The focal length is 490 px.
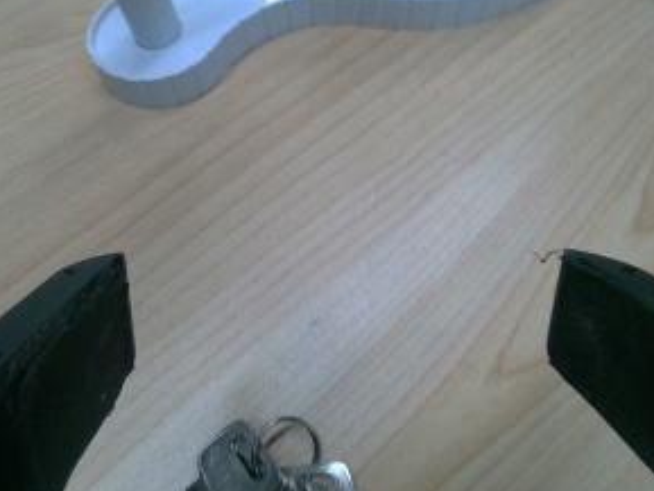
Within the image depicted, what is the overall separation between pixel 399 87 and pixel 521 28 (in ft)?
0.198

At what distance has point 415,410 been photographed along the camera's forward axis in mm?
148

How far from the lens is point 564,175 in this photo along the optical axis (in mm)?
180

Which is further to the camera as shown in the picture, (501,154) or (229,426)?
(501,154)

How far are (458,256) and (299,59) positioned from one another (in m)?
0.106

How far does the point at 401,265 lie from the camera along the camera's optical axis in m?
0.167

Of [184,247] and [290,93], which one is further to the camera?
[290,93]

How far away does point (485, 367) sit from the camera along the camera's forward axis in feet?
0.501

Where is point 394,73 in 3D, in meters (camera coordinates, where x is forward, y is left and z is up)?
(0.202, -0.027, 0.070)

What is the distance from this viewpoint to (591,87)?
0.197 m

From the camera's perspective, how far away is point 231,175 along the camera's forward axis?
0.183 metres

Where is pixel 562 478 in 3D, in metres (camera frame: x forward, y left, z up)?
(0.140, -0.065, -0.065)

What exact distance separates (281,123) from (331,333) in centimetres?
8.6

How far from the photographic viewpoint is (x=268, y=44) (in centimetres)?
21.0

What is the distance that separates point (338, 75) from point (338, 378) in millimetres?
121

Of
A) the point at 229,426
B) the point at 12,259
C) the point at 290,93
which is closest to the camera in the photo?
the point at 229,426

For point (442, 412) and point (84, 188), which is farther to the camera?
point (84, 188)

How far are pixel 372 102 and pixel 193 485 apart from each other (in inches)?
5.86

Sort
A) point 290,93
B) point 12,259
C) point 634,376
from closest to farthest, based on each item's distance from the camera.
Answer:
point 634,376
point 12,259
point 290,93

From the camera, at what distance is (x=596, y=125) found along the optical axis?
0.189 metres

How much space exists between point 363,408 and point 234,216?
3.11 inches

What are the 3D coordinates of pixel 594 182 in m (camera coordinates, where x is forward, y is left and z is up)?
(0.179, -0.093, 0.022)

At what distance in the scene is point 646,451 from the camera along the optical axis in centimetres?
7.9
